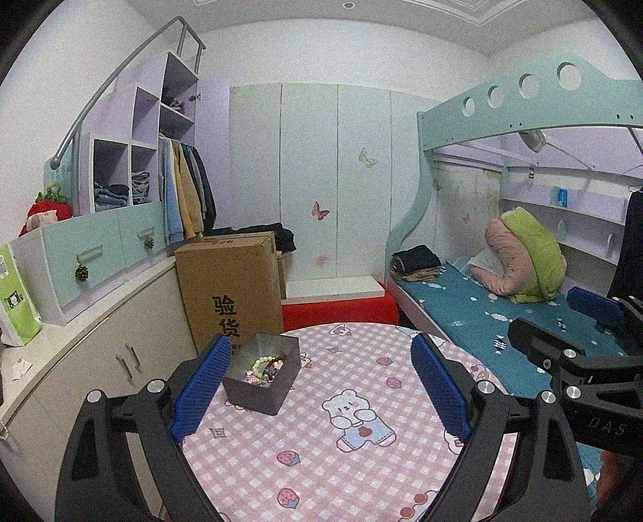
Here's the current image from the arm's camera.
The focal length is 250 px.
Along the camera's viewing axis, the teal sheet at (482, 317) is 110.7 centimetres out.
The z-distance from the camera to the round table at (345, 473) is 24.2 centimetres.
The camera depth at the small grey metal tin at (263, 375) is 42.8 centimetres.
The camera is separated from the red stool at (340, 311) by 154.0 centimetres.
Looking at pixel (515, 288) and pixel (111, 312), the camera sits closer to pixel (111, 312).
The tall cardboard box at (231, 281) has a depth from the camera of 103.6 centimetres.
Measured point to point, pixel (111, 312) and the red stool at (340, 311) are 125.2 centimetres apart.
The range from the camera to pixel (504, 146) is 158.1 centimetres.
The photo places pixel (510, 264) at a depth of 124.0 centimetres.
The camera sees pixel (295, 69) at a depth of 136.2 centimetres.
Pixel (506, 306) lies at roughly 117.1 centimetres from the camera.
